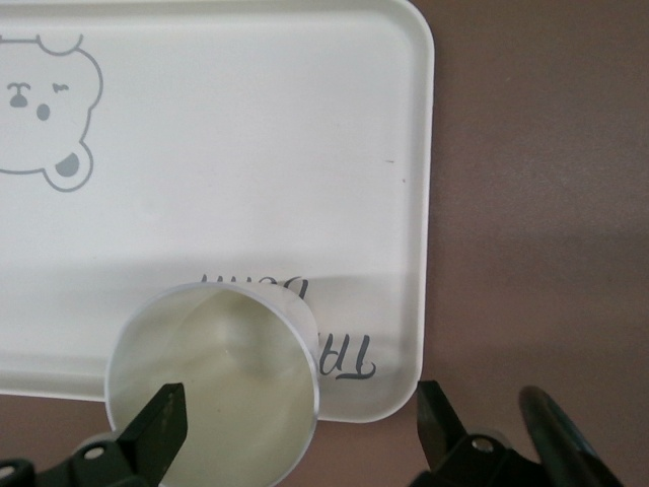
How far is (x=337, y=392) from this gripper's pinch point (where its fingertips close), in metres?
0.054

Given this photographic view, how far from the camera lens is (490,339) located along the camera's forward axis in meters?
0.206

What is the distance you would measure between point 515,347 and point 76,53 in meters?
0.293

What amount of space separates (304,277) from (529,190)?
126 millimetres

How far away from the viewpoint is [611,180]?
0.652ft

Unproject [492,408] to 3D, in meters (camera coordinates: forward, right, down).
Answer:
(0.207, 0.088, 0.087)

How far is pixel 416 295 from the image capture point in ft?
0.668

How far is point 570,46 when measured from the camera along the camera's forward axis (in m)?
0.199

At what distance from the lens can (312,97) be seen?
21.0 cm

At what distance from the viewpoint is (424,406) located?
0.442 ft

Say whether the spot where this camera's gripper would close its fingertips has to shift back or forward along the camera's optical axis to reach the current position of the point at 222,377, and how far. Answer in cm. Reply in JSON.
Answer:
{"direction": "forward", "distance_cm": 3.9}

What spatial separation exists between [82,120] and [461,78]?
21.2 cm

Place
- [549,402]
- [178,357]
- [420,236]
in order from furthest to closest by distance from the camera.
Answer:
[420,236], [178,357], [549,402]

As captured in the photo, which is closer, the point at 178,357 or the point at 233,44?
the point at 178,357

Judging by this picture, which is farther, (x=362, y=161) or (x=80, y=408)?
(x=80, y=408)

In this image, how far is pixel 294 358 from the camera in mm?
213

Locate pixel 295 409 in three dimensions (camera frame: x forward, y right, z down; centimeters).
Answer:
(18.1, -1.4, 7.6)

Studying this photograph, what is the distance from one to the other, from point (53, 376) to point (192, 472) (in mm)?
143

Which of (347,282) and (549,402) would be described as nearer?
(549,402)

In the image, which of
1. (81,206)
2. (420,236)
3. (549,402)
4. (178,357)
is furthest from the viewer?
(81,206)

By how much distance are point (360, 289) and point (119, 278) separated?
0.453 feet

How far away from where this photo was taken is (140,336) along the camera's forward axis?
0.481ft

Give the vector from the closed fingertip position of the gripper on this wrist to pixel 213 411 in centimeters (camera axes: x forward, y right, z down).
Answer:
(1.6, -4.1, 1.7)

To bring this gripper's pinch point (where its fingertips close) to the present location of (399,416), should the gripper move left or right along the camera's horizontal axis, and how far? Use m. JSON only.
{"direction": "right", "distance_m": 0.050}

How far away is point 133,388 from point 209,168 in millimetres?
120

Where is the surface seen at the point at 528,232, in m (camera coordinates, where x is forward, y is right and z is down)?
(0.203, 0.105, -0.006)

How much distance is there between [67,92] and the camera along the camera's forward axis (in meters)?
0.224
